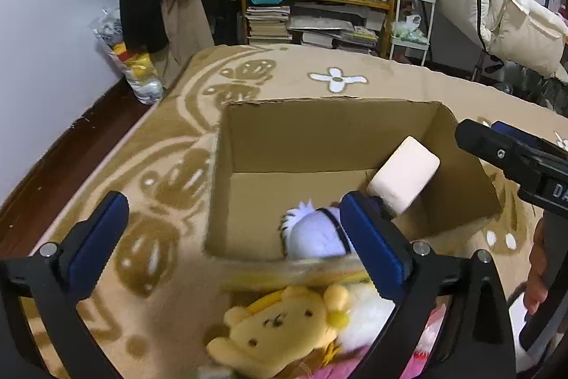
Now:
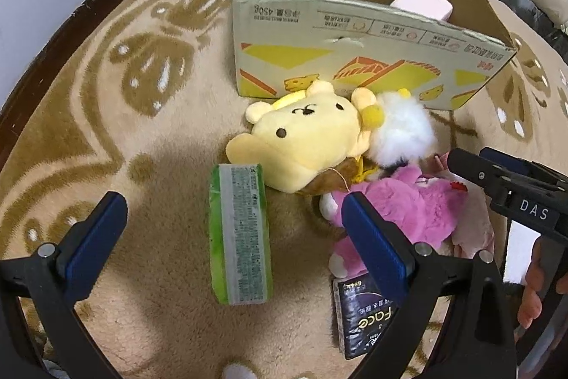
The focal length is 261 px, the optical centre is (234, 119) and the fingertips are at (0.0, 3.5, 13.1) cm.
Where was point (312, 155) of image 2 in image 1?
[279, 358]
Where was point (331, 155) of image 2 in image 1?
[297, 355]
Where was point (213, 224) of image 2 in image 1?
out of view
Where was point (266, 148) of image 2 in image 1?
[239, 354]
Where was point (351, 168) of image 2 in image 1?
[316, 358]
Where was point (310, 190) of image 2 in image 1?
[279, 377]
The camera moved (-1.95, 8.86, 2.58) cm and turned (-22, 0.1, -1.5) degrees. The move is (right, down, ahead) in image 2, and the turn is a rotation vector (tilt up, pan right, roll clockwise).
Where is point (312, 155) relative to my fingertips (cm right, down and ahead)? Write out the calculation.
Same point in image 1: (279, 358)
Lens distortion: too large to triangulate
Depth by eye ≈ 15.4 cm
Right of the camera ≈ 4.8 cm
Down from the camera ≈ 2.2 cm
Offset = (right, down, depth) − fingertips = (4.8, 2.2, 15.4) − (0.0, 3.5, 13.1) = (4.8, -1.3, 2.3) cm
Between the fingers? no
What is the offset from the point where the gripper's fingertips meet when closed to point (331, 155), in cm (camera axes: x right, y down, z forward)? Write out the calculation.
Same point in image 1: (297, 355)
Lens distortion: too large to triangulate
Depth by eye ≈ 15.6 cm
Right of the camera ≈ 6.1 cm
Down from the camera ≈ 2.3 cm
Offset = (right, down, depth) − fingertips = (6.1, 2.3, 15.6) − (0.0, 3.5, 13.1) = (6.1, -1.2, 2.5) cm
Between the fingers? no
